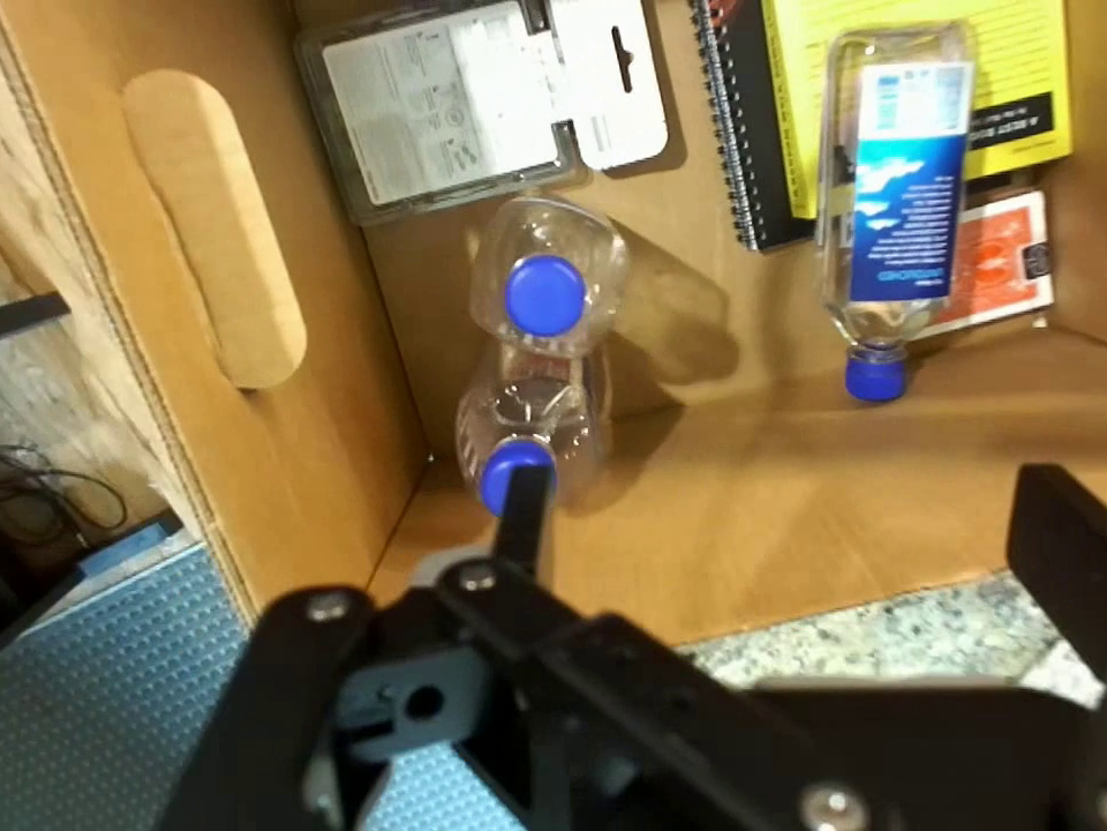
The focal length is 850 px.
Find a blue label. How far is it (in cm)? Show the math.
Location: (915, 94)
Opposite edges: (899, 299), (918, 65)
Size in pixels = sqrt((918 - 899)^2 + (299 - 65)^2) = 235 px
Actual size: about 10.3 cm
Depth = focal length * actual size / size in pixels = 850 * 10.3 / 235 = 37.3 cm
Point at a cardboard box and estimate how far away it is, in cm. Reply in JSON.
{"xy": [796, 503], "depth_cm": 35.6}
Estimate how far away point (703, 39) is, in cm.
44.7
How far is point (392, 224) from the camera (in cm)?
47.6
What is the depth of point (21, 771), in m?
1.539
